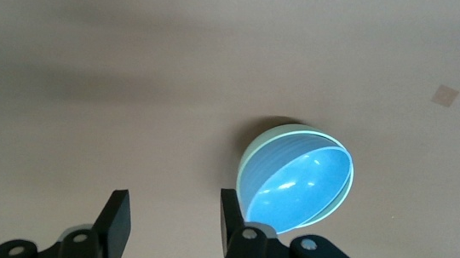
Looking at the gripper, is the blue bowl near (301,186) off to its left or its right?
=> Right!
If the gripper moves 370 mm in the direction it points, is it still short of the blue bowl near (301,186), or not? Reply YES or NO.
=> NO
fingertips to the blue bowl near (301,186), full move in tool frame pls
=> 137 mm right, 84 mm down and 224 mm forward
